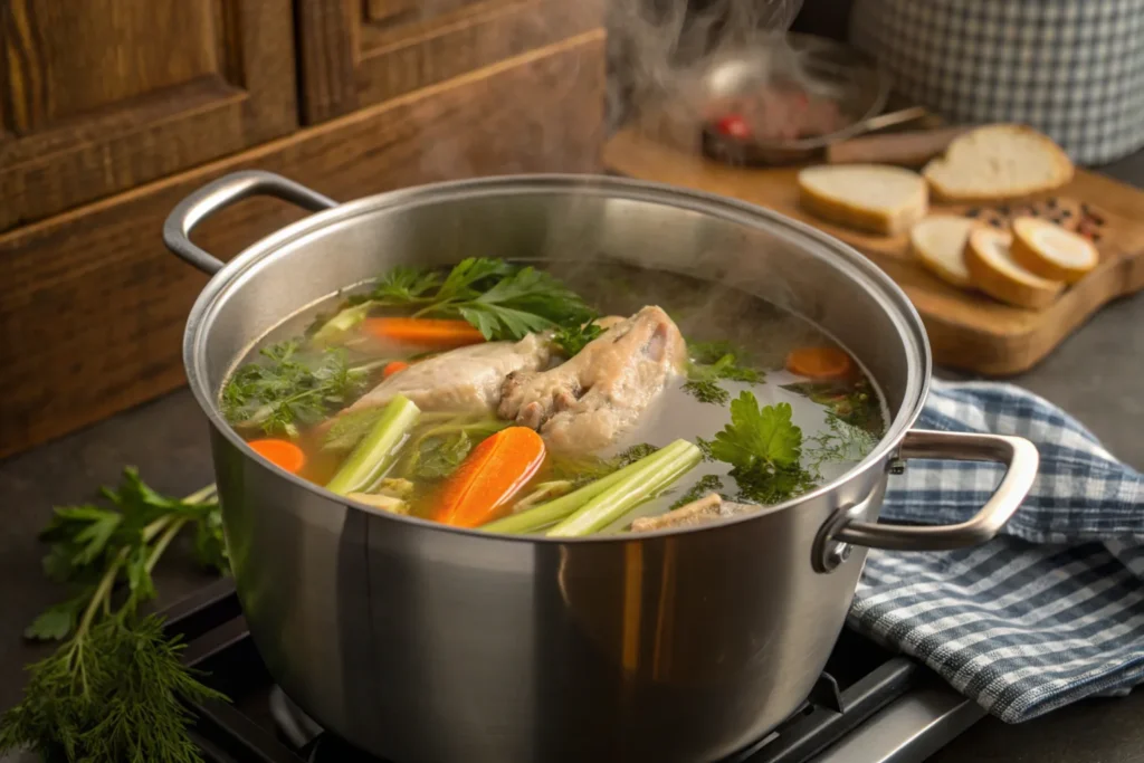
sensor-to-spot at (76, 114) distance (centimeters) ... 84.7
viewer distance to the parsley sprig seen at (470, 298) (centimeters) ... 81.9
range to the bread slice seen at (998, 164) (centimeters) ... 109.8
